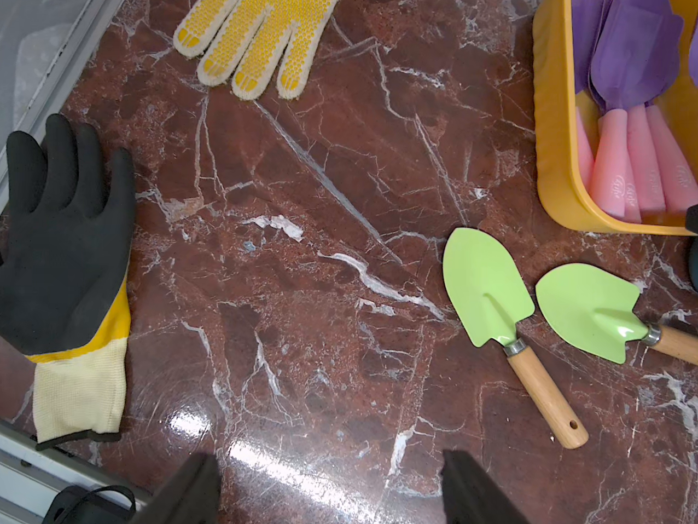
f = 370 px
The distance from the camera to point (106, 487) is 282 mm.
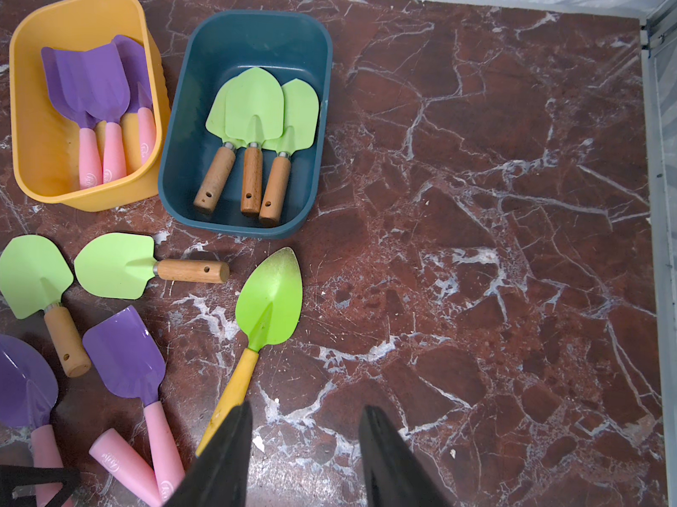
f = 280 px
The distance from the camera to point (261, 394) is 301 mm.
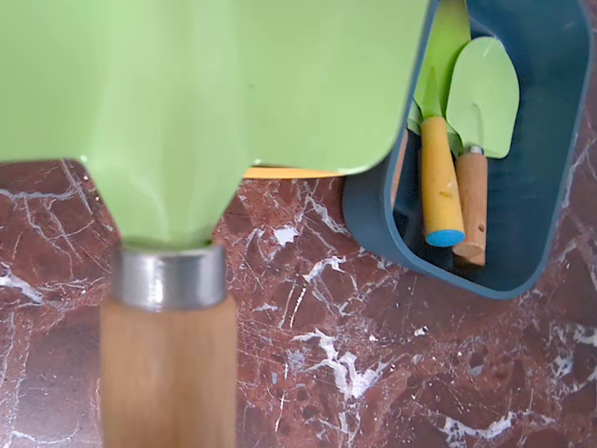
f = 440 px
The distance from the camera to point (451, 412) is 458 mm.
